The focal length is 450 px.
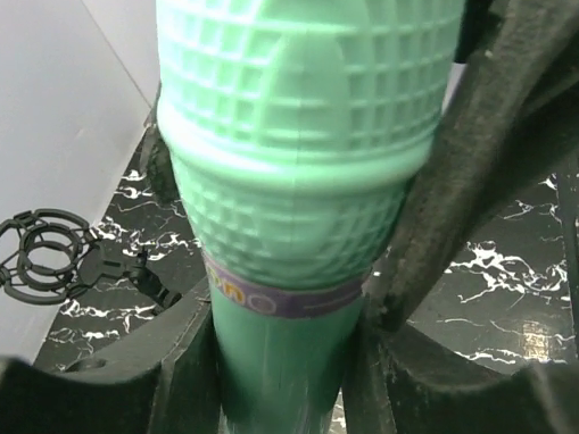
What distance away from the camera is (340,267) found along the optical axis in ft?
0.24

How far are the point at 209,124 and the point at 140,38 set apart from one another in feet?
2.60

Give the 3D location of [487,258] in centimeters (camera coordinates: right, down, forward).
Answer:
(25.4, 5.3, 56.9)

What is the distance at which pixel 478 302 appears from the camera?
54.0cm

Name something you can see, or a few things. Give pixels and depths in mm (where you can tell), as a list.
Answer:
- smooth handle [274, 394]: 100 mm
- black shock mount [35, 256]

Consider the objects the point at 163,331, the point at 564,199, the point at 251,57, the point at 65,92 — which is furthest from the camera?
the point at 65,92

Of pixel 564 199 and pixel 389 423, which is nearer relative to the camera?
pixel 389 423

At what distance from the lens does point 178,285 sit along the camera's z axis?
0.66m

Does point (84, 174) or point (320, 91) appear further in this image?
point (84, 174)

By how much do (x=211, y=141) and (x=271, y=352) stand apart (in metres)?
0.05

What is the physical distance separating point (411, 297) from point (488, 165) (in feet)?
0.07

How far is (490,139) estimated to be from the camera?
0.202 ft

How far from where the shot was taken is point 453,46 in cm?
6.2

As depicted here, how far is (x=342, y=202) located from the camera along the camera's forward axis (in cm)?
6.4

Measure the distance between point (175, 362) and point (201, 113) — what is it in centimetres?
4.0

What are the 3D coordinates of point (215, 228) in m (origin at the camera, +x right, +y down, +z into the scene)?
(-0.012, 0.002, 0.072)

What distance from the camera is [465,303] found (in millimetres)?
543

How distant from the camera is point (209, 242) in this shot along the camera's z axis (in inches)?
3.01
